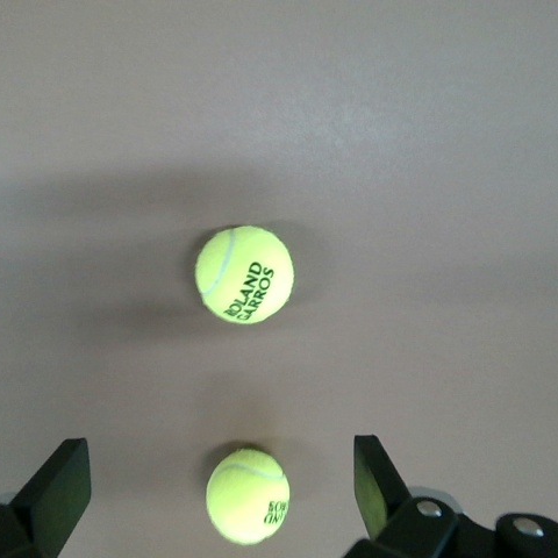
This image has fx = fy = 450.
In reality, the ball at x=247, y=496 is 6.6 centimeters wide.
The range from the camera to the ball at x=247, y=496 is 34.3 centimeters.
